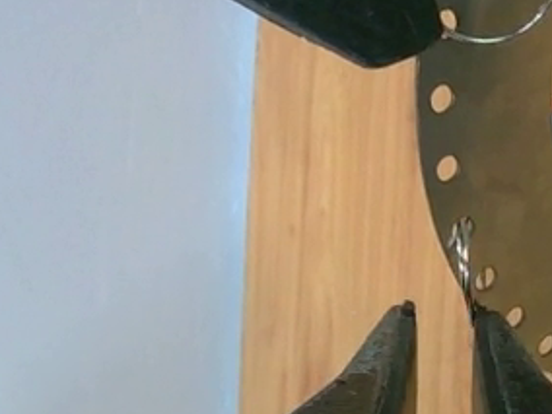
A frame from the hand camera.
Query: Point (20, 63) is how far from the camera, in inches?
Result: 26 inches
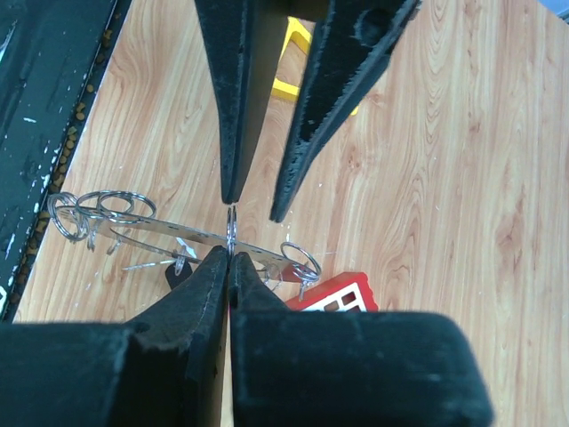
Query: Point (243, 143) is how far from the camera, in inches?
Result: 5 inches
